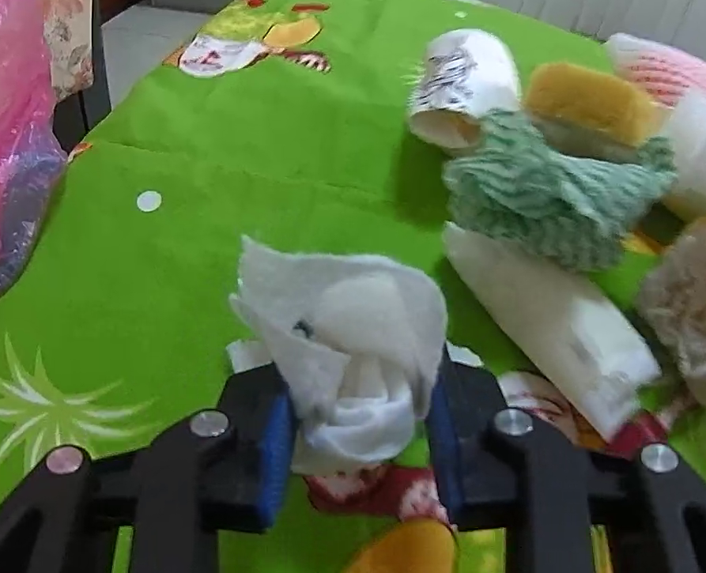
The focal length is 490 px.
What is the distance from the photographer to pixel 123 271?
6.37 inches

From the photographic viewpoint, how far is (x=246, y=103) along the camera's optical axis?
0.232m

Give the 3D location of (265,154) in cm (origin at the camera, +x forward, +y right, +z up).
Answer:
(20.9, -3.9, 5.8)

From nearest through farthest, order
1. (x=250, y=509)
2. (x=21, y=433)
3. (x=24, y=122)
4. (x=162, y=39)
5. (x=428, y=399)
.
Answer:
(x=250, y=509) < (x=428, y=399) < (x=21, y=433) < (x=24, y=122) < (x=162, y=39)

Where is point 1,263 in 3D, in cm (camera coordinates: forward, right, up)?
(14.4, -12.8, 0.3)

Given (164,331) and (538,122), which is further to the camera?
(538,122)

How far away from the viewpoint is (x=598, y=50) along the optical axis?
1.219 ft

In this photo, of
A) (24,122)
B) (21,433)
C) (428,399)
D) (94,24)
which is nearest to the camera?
(428,399)

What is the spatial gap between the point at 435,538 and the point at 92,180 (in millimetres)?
186

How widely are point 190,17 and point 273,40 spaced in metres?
1.699

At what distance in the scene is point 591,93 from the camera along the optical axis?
159 mm

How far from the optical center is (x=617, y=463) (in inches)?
2.95

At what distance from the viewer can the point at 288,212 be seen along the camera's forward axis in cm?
19.0

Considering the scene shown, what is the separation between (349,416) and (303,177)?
5.16 inches

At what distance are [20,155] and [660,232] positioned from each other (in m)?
0.293

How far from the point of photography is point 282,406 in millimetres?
92

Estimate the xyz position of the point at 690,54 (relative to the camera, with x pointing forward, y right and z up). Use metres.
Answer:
(1.189, 1.125, 0.720)

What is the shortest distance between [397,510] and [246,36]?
0.284 meters

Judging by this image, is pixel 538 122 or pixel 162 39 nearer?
pixel 538 122

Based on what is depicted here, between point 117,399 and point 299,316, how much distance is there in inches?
3.05

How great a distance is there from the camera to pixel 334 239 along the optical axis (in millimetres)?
185

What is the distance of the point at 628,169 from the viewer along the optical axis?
0.147 meters
